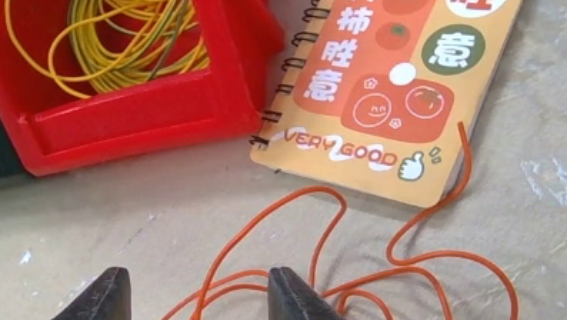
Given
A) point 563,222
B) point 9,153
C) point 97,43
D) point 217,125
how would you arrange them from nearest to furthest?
point 563,222, point 217,125, point 9,153, point 97,43

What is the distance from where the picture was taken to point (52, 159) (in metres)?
0.27

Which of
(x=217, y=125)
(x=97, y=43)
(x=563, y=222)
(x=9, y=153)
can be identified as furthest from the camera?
(x=97, y=43)

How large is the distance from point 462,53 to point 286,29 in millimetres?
83

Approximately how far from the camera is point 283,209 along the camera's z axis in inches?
9.97

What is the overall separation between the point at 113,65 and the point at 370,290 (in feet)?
0.49

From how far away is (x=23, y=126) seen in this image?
0.886 ft

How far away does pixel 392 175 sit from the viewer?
0.23 meters

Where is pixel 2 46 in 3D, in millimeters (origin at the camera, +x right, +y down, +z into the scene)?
(-126, -51, 269)

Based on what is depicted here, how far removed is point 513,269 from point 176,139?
0.442ft

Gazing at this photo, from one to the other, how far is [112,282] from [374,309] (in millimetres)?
119

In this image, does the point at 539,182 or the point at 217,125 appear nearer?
the point at 539,182

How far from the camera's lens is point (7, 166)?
0.28 meters

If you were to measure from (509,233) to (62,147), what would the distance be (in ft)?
0.62

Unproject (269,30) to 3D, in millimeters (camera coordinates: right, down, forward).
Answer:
(-7, -53, 264)

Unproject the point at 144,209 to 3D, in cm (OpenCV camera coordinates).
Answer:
(-6.5, 2.3, 28.4)

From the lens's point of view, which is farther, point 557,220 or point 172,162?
point 172,162

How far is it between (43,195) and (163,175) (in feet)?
0.26

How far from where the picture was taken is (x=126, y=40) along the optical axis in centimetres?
31.6

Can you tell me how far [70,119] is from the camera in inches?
10.49

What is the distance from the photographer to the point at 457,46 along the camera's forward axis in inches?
9.54

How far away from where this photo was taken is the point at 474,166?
229mm
